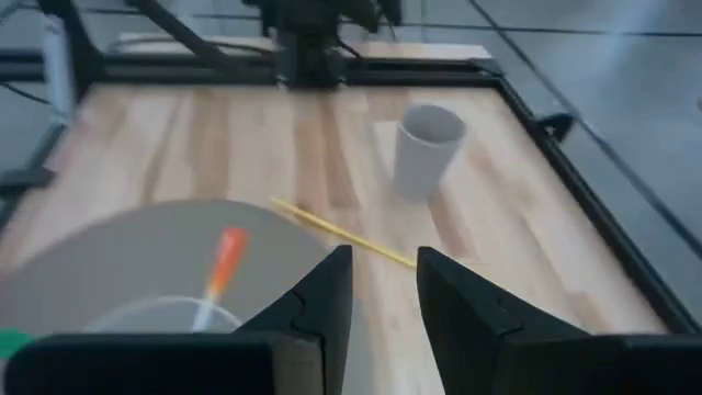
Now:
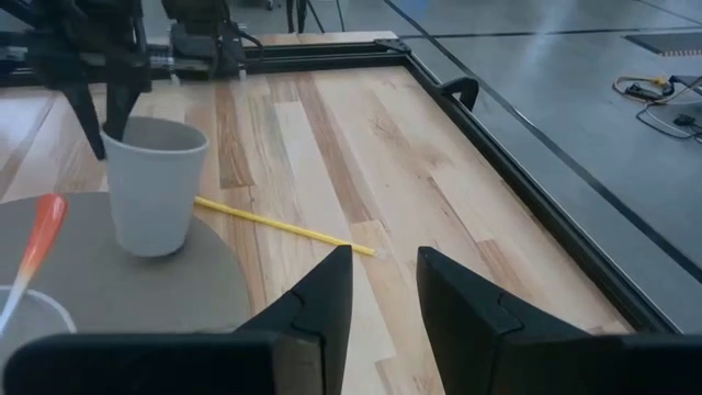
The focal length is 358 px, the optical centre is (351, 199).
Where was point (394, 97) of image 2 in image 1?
[486, 123]
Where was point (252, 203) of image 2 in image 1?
[358, 226]
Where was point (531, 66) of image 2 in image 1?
[606, 71]
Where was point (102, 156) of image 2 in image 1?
moved
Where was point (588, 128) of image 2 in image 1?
[662, 146]
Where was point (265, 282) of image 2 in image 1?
[376, 305]
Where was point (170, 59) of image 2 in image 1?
[277, 66]
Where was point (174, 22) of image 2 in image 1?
[287, 33]
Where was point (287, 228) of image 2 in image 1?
[393, 255]
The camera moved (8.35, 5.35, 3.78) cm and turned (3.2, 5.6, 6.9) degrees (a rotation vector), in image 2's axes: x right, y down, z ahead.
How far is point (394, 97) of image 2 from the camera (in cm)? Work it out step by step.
In image 1: (486, 123)
Lens distortion: small
Without the rotation = (486, 123) rotated by (-3.2, -5.6, -6.9) degrees = (438, 133)
Shift in x = 438 - 394 = 44 px
Pixels from centre = 438 - 351 = 87 px
Depth = (focal length * move right - pixels from centre * move ahead) / shift = (358 * 8.35 - 87 * 3.78) / 44 = (2989.3 - 328.86) / 44 = 2660.44 / 44 = 60.5 cm
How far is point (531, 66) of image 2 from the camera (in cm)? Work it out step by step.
In image 1: (606, 71)
Lens distortion: small
Without the rotation = (606, 71) rotated by (-3.2, -5.6, -6.9) degrees = (538, 75)
Shift in y = 75 - 66 = 9 px, too small to triangulate
Depth by eye: about 292.9 cm
